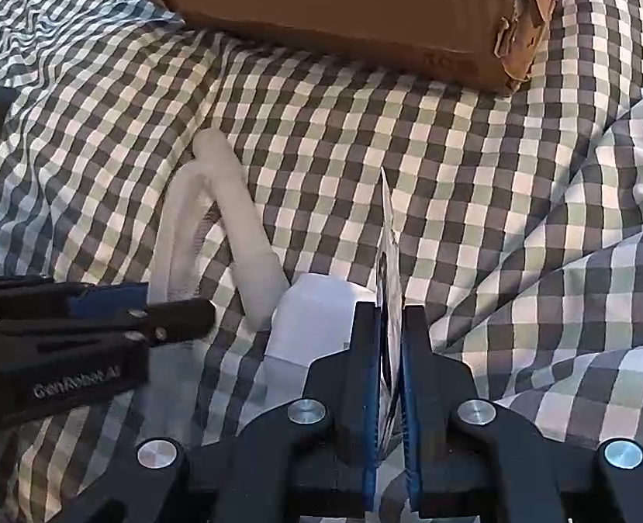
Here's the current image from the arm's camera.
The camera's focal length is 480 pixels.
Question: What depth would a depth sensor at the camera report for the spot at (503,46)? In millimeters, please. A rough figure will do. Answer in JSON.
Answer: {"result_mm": 184}

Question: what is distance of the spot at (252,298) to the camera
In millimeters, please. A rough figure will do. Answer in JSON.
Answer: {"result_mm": 227}

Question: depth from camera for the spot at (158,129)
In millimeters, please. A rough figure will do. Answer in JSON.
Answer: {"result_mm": 265}

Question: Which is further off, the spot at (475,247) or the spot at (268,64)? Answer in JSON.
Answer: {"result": "spot at (268,64)"}

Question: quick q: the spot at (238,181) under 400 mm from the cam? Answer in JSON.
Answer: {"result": true}

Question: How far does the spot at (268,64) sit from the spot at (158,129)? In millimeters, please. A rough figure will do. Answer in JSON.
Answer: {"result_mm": 80}

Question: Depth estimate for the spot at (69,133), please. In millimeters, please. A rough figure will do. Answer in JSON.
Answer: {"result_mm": 255}

